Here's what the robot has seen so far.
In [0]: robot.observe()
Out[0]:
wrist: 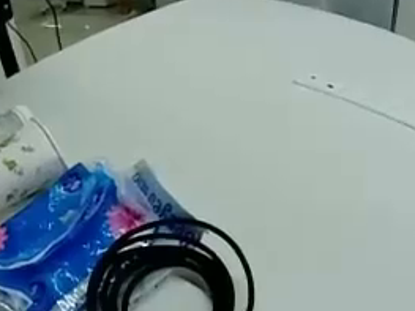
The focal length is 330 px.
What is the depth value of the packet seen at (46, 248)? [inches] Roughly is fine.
Approx. 8 inches
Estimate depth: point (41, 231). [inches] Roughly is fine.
Approx. 10 inches
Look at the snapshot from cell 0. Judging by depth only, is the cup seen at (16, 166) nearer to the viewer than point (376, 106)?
Yep
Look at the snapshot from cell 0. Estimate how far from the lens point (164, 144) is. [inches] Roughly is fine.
Approx. 15 inches
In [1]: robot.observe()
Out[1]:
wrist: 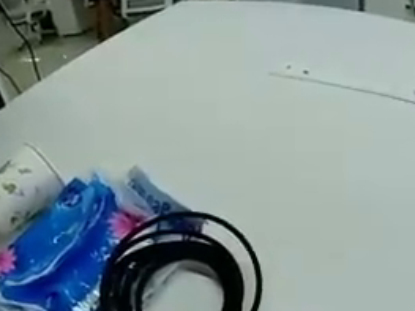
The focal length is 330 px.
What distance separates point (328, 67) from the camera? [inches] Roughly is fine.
Approx. 22 inches
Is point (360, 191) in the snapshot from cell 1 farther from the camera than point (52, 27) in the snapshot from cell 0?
Nope
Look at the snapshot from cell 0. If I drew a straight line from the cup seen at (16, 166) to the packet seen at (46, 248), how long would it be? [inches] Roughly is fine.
Approx. 4 inches
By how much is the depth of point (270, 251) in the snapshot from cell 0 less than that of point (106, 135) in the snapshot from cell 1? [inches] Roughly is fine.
6 inches
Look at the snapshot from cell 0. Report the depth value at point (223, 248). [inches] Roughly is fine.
Approx. 10 inches
